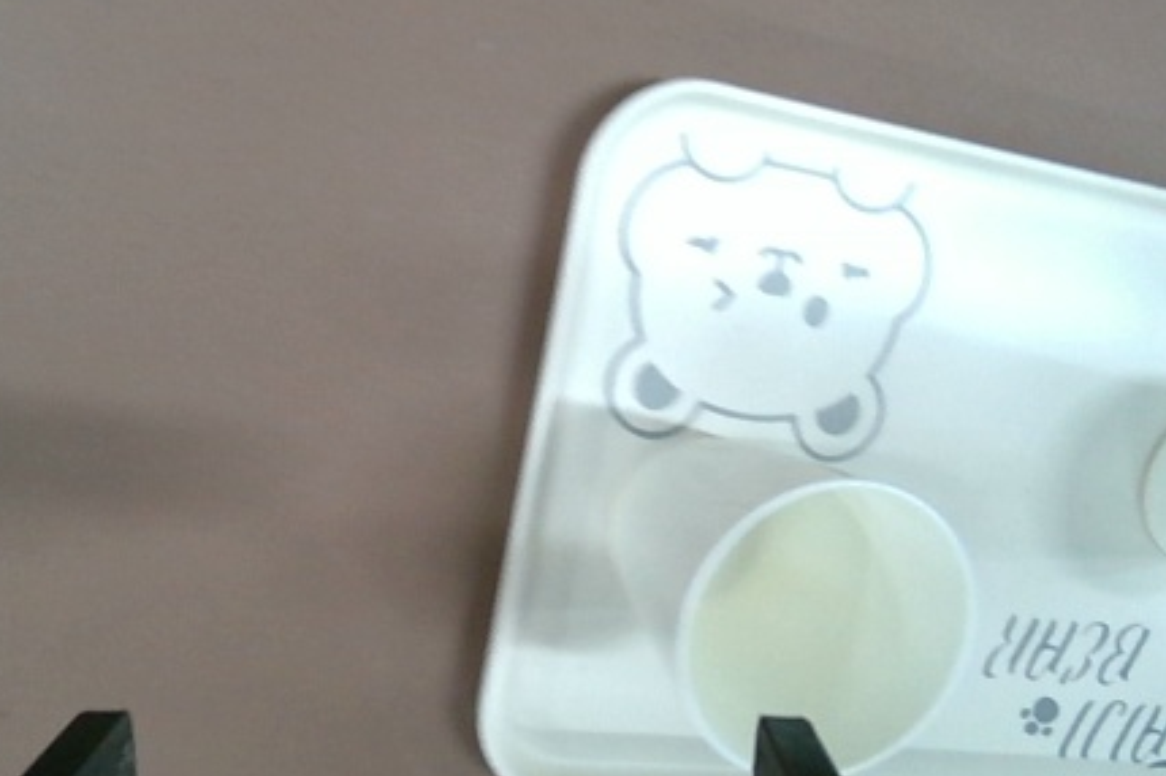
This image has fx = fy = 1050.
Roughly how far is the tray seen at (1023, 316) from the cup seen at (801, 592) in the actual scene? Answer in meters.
0.114 meters
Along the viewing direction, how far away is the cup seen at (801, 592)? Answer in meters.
0.334 meters
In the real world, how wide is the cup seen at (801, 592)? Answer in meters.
0.097 meters
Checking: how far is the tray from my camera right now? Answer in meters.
0.335 meters
